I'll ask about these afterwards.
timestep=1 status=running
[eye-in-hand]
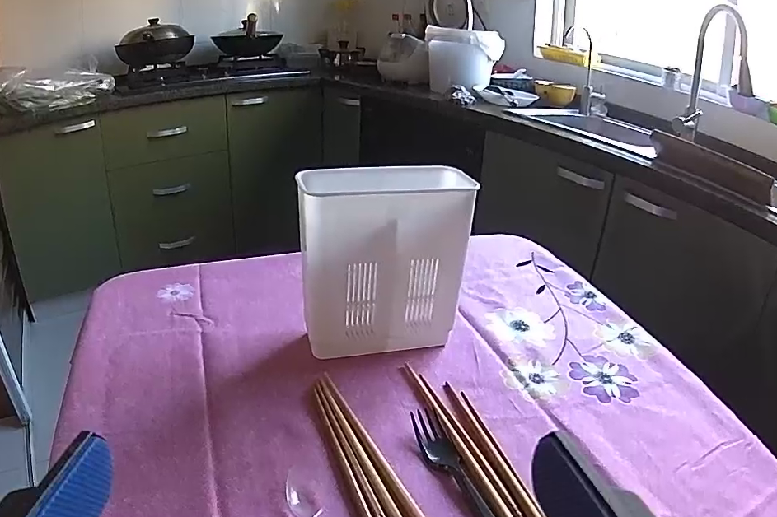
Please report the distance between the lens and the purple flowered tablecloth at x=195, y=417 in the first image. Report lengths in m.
0.386 m.
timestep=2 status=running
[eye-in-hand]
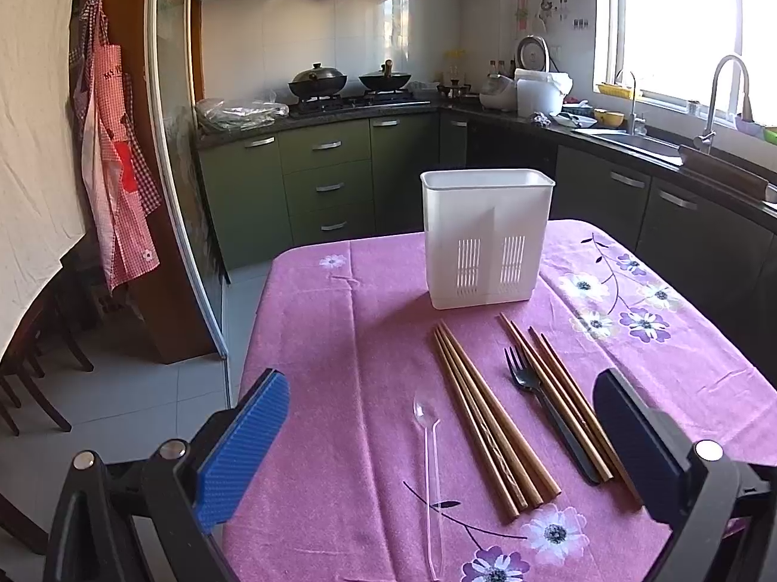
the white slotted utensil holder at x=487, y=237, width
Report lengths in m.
0.138 m.
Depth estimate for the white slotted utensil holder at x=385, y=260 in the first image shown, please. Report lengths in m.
0.404 m.
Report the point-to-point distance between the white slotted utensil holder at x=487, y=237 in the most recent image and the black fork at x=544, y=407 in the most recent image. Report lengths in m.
0.190 m.
